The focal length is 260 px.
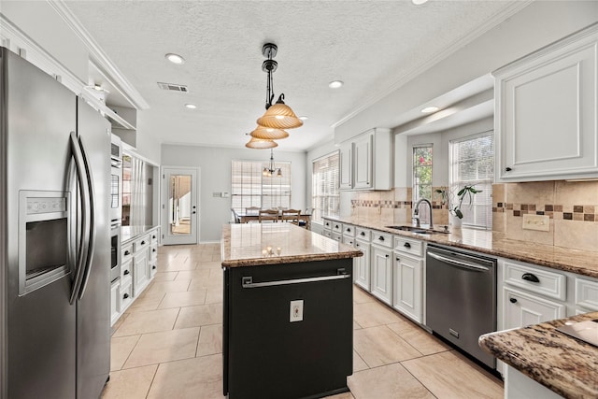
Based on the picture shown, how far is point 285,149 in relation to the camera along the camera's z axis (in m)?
7.54

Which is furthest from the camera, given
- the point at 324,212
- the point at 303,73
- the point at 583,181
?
the point at 324,212

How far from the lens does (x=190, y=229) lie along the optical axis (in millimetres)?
6879

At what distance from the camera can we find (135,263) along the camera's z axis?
3088 mm

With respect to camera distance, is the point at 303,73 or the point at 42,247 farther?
the point at 303,73

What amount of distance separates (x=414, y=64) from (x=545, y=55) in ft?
3.85

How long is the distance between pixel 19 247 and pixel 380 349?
239 cm

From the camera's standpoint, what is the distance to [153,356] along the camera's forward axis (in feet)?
6.98

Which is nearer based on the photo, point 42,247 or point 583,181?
point 42,247

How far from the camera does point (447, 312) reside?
2197mm

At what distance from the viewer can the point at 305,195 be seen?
312 inches

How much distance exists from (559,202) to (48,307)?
3.14 metres

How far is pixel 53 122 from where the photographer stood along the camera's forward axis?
1.11 m

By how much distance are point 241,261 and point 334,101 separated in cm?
307

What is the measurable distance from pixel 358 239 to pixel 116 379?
277cm

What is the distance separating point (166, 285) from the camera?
377 cm

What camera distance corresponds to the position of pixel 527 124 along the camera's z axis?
72.1 inches

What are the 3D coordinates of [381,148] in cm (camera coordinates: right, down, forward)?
(118, -74, 379)

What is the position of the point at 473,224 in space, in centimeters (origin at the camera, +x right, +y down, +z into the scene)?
(203, 29, 308)

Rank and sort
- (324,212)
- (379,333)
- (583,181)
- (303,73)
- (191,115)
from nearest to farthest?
(583,181)
(379,333)
(303,73)
(191,115)
(324,212)

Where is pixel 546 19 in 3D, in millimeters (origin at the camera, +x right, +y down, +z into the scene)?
(1619, -1181, 1733)

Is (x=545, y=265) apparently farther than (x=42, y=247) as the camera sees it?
Yes

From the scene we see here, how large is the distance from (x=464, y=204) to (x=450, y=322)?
1.57 metres
